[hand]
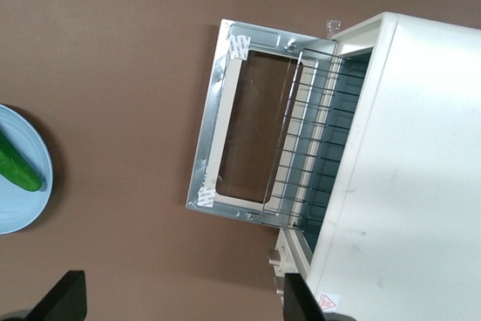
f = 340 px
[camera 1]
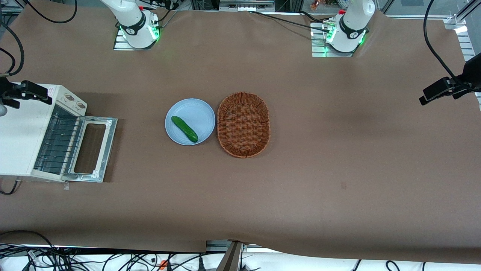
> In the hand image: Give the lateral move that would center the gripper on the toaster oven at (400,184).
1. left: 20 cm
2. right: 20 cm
2.
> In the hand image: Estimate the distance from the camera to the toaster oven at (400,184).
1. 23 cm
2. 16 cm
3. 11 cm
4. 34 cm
4.
